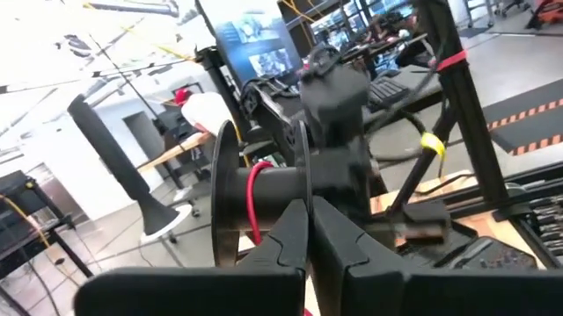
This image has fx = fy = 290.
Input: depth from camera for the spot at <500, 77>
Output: 3066 millimeters
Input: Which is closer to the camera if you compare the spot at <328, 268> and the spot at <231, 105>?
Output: the spot at <328, 268>
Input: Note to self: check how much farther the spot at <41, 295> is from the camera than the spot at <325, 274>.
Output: 2540 millimeters
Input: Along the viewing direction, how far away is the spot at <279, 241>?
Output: 68 millimeters
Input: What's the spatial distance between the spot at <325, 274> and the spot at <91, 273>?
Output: 3234 millimeters
